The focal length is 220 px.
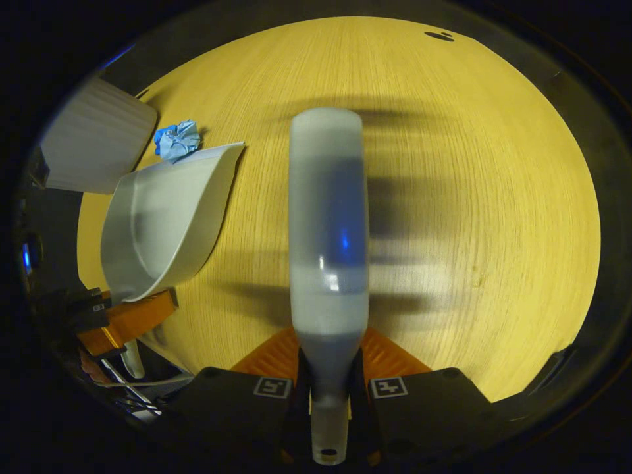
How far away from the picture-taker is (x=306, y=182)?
0.082m

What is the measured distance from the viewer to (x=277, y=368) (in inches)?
3.12

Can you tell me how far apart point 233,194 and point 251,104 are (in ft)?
0.362

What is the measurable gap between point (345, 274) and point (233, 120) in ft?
0.638

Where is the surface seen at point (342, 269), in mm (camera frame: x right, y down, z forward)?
(10, 15, 81)

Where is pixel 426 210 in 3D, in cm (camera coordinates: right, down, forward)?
(7.3, -2.1, 12.5)

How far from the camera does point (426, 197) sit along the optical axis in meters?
0.125

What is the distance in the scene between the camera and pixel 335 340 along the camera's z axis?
0.269ft

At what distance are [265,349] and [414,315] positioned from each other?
10.0 cm

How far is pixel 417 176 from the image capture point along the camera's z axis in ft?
0.416

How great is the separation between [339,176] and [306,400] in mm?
104

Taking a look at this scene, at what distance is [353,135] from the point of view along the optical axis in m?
0.082

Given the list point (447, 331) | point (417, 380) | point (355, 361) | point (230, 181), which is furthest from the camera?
point (230, 181)

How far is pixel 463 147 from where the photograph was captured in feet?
0.385

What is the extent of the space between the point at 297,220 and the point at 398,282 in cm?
8.6

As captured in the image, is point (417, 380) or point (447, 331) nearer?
point (417, 380)

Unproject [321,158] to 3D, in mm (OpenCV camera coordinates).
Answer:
(2, -36, 80)

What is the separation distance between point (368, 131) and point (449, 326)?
0.571ft

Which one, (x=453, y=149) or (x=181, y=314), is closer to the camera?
(x=453, y=149)

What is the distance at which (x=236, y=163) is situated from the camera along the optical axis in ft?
0.534

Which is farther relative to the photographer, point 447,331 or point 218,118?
point 218,118

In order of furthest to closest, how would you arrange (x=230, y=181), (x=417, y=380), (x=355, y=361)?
(x=230, y=181)
(x=355, y=361)
(x=417, y=380)

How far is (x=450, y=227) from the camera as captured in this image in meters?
0.120
